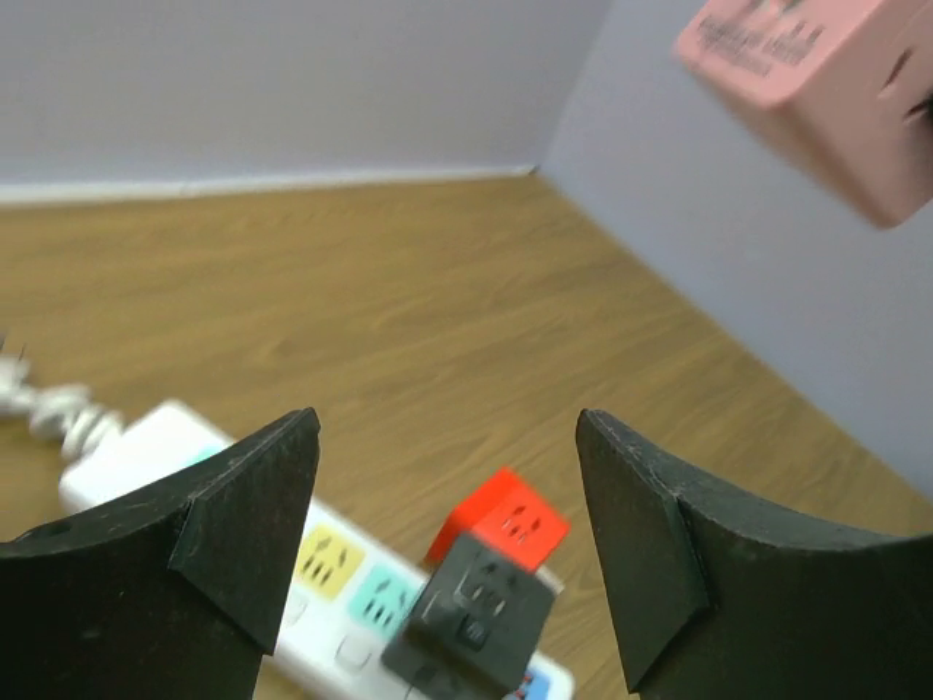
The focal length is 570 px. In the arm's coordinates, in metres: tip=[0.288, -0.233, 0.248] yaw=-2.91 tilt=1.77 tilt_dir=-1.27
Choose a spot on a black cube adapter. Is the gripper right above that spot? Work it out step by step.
Black cube adapter: pixel (464, 645)
Spot straight below the gripper: below the picture
Offset right in the picture ≈ 0.050 m
Offset up in the picture ≈ 0.012 m
Picture right, in the arm's axes = (cos(yaw), sin(yaw)) = (cos(-2.91), sin(-2.91)) = (-0.973, -0.230)
Picture up, in the arm's axes = (-sin(yaw), cos(yaw)) = (0.230, -0.973)
Move = offset right × picture right + offset up × picture up = 0.050 × (-0.973, -0.230) + 0.012 × (0.230, -0.973) = (-0.046, -0.023) m
Goal = tip + move = (0.288, -0.233) + (-0.046, -0.023) = (0.242, -0.256) m
Distance to move = √((-0.046)² + (-0.023)²) = 0.051 m
Lined up (within 0.02 m)? 0.051 ≥ 0.02, so no
